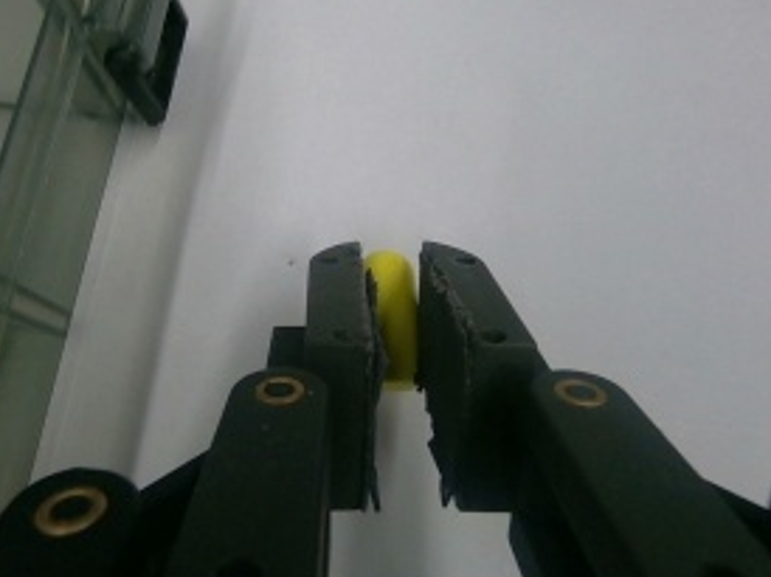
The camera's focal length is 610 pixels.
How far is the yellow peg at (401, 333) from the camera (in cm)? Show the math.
Real size ≈ 2.1 cm
Edge pixels: (388, 252), (410, 388)
Apparent size = √((410 - 388)² + (388 - 252)²) = 138 px
Depth = focal length × real size / apparent size = 610 × 2.1 / 138 = 9.3 cm
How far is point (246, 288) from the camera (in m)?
0.13
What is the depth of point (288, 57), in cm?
14.5
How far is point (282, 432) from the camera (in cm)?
6.3
